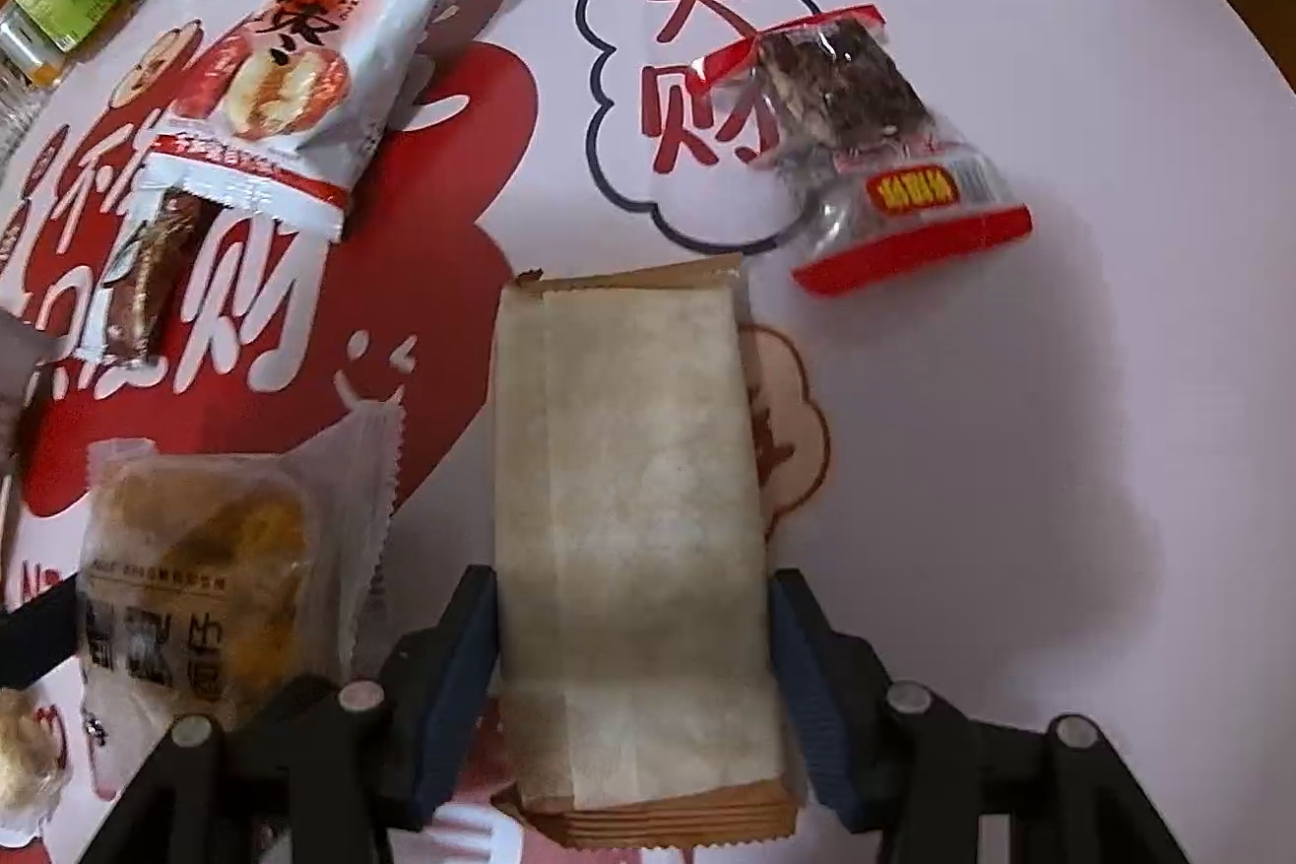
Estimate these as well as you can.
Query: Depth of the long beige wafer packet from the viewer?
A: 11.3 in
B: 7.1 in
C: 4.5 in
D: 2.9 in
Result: C: 4.5 in
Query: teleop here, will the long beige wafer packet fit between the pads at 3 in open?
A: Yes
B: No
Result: A: Yes
